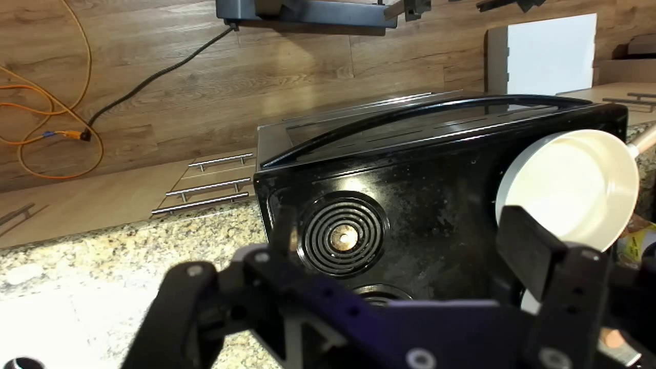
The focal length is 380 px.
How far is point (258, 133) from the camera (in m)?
1.191
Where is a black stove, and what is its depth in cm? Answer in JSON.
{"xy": [388, 186], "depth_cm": 72.3}
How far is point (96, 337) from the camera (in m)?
0.760
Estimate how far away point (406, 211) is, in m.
0.745
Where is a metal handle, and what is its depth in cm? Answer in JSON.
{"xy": [231, 198], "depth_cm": 75.8}
